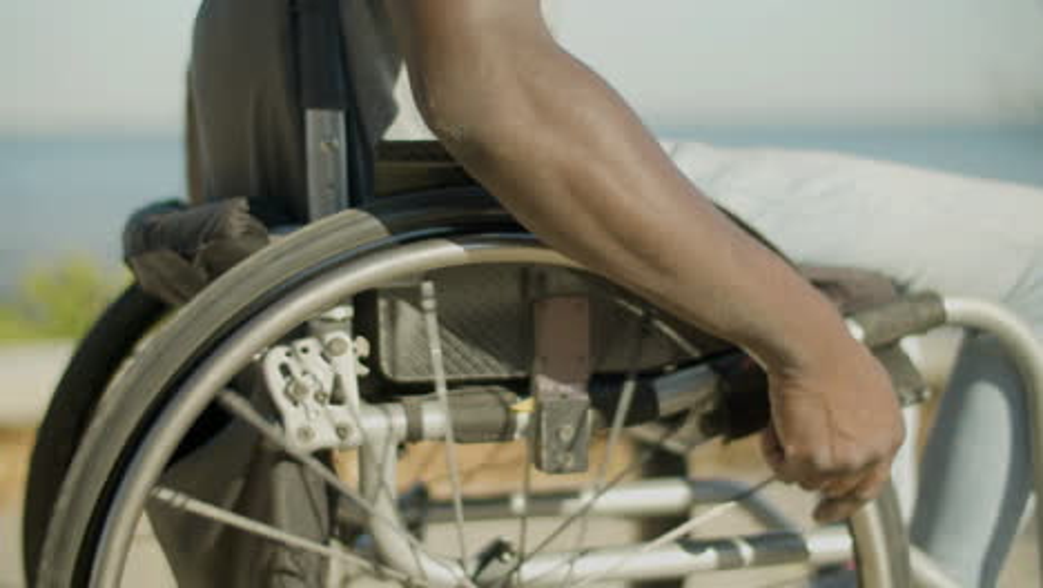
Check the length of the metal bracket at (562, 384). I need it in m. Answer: 0.11 m
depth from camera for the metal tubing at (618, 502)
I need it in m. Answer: 1.62 m
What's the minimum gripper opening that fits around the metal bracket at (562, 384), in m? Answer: 0.03 m
